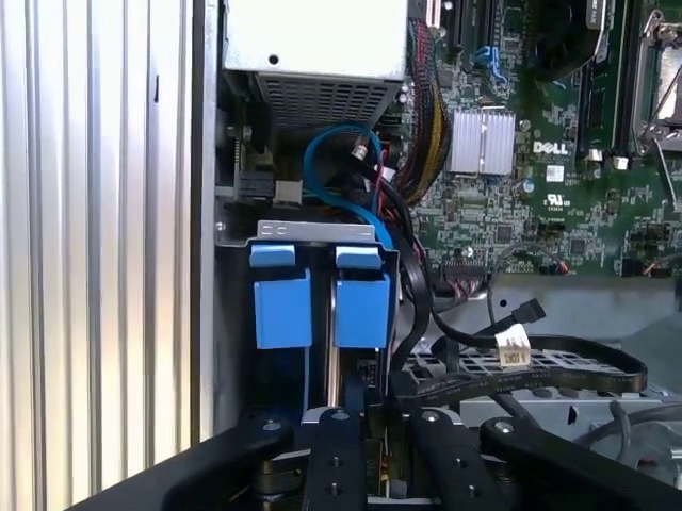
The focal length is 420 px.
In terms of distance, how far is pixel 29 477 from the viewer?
311 millimetres

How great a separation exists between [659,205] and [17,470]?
51.8cm

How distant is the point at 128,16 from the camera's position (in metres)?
0.290

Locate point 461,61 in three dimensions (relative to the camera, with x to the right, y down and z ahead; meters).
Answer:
(0.083, -0.137, 0.289)

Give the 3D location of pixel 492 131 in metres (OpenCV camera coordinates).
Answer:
(0.104, -0.088, 0.288)

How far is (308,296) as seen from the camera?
161 mm

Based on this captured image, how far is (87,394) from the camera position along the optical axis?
0.309 metres

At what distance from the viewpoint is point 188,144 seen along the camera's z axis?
30.0 centimetres

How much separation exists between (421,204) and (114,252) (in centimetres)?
22.2

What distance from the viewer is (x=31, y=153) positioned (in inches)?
11.44

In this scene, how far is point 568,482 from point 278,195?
6.33 inches

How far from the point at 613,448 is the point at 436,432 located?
0.174 meters

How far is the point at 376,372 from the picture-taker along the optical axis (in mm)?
169

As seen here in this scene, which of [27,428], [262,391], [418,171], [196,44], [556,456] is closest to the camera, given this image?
[556,456]

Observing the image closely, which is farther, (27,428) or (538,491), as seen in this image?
(27,428)

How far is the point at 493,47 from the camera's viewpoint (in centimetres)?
27.7

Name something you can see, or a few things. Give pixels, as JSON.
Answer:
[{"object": "disk wire", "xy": [367, 368]}]

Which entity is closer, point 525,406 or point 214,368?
point 214,368
